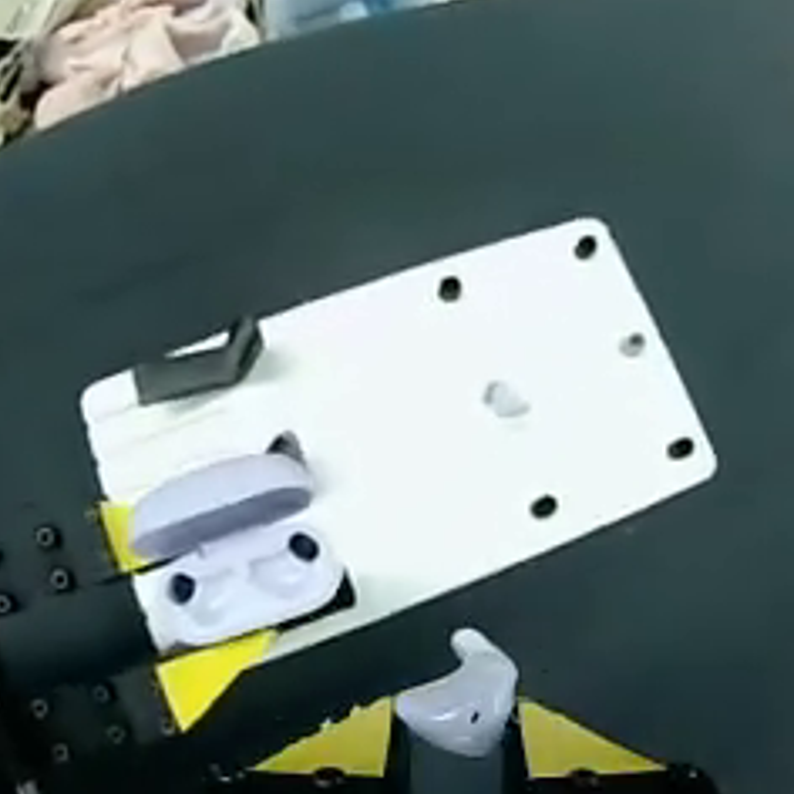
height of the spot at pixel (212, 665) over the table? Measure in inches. approx. 6.3 inches
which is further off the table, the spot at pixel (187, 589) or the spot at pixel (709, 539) the spot at pixel (187, 589)
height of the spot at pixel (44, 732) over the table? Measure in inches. approx. 6.3 inches
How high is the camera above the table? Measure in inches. approx. 13.7 inches
